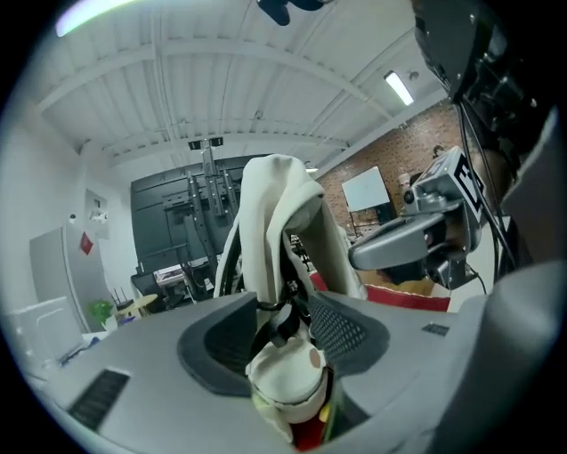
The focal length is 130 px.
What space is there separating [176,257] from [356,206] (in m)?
4.364

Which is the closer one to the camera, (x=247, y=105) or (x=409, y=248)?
(x=409, y=248)

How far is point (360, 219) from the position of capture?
3.965 m

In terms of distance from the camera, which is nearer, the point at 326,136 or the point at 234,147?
the point at 234,147

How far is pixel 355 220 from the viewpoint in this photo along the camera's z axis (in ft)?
13.602

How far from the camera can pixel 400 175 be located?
2956mm

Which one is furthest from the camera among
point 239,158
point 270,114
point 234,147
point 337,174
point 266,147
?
point 337,174

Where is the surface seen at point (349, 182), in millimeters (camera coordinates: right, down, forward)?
(2051, -1402, 3816)

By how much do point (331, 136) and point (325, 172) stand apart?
1640mm

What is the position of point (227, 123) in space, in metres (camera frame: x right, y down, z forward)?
(-1.038, -1.911, 2.002)

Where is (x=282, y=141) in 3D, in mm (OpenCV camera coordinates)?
(-24, -2041, 2861)

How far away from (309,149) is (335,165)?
1258 millimetres

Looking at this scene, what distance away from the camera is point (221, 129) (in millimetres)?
2090

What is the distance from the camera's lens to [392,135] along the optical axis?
9.076 feet

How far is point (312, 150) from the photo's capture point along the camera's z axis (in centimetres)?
404.3

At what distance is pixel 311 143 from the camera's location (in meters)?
3.285

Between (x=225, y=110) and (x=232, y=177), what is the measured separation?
5.872 ft

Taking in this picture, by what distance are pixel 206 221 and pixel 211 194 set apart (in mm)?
188

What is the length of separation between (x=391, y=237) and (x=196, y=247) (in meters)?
1.042

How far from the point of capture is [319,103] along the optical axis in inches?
82.09

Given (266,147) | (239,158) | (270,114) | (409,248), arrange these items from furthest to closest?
(266,147) → (270,114) → (239,158) → (409,248)

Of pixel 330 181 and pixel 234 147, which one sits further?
pixel 330 181

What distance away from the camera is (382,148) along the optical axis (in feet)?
10.235
